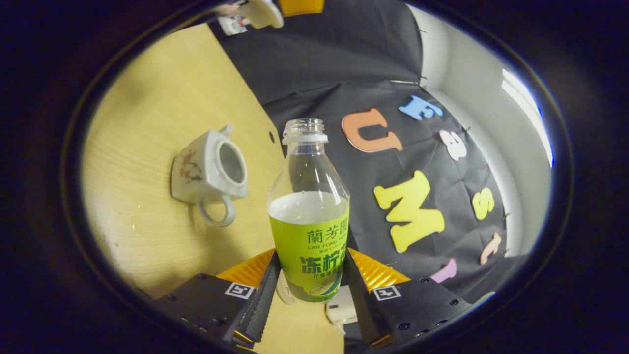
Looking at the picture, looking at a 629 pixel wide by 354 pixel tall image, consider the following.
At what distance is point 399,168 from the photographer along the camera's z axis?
735 millimetres

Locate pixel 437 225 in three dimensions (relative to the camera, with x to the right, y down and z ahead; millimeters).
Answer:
(614, 259, 599)

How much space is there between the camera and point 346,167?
0.749 meters

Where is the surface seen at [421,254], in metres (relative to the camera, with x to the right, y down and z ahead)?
(0.498, 0.396, 0.549)

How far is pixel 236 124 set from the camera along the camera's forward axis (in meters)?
0.306

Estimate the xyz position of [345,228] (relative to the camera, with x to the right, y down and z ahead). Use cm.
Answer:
(2.1, 3.9, 10.8)

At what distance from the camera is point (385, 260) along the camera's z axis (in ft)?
1.844

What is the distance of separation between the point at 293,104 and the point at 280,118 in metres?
0.153

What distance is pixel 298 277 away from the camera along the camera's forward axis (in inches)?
4.16

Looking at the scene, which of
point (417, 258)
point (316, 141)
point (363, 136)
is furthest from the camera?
point (363, 136)

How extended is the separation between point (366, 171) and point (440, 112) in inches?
40.40

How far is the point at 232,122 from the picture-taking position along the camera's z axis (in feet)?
0.948

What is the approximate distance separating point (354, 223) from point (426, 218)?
38.3 cm

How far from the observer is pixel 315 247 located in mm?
96

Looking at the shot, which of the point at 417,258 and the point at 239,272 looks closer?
the point at 239,272

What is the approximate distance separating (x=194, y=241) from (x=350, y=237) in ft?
2.013

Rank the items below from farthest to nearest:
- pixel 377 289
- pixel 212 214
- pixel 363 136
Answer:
1. pixel 363 136
2. pixel 212 214
3. pixel 377 289

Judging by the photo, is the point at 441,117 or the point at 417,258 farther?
the point at 441,117

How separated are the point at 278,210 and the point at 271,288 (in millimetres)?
67

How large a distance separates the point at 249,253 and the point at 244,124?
34.1 centimetres

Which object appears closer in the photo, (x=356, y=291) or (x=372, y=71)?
(x=356, y=291)

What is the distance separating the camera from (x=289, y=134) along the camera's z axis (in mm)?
103

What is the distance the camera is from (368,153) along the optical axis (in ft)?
2.547
